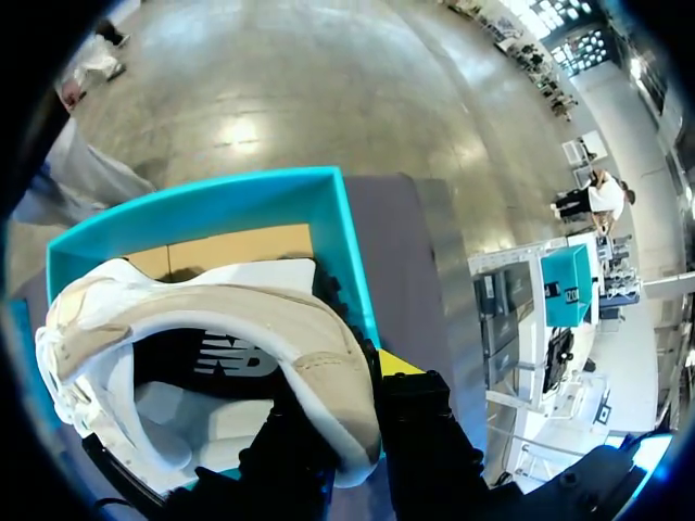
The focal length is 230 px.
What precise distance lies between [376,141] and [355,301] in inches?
56.60

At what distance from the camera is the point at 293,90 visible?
1153 millimetres

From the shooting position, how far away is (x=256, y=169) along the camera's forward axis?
40.57 inches

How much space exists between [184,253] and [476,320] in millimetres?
546

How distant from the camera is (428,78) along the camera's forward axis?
5.794 ft

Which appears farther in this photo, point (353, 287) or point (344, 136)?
point (344, 136)

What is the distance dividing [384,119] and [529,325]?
7.119 feet

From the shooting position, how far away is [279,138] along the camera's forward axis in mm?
1093

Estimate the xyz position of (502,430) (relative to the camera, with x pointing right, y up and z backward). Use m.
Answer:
(1.464, -1.719, -1.601)

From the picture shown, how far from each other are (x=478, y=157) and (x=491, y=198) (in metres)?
0.424

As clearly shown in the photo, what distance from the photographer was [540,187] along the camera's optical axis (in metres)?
2.494

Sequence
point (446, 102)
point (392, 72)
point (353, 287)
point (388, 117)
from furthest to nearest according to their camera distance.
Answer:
point (446, 102)
point (392, 72)
point (388, 117)
point (353, 287)

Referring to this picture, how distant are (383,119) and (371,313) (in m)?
1.649

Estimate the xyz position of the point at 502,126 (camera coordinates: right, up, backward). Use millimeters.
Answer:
(1922, 1938, -2277)

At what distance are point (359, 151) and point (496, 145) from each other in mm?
1896

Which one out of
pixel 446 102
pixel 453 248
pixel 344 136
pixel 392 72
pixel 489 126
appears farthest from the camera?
pixel 489 126

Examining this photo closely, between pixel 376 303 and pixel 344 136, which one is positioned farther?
pixel 344 136

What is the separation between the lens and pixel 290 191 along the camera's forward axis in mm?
204

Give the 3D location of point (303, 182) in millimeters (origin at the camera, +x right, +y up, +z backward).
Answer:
(-54, 77, -195)

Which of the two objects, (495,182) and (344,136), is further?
(495,182)

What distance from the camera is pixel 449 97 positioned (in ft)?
6.038

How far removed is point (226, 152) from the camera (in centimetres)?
96.5

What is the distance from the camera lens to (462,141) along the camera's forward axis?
1.759 m
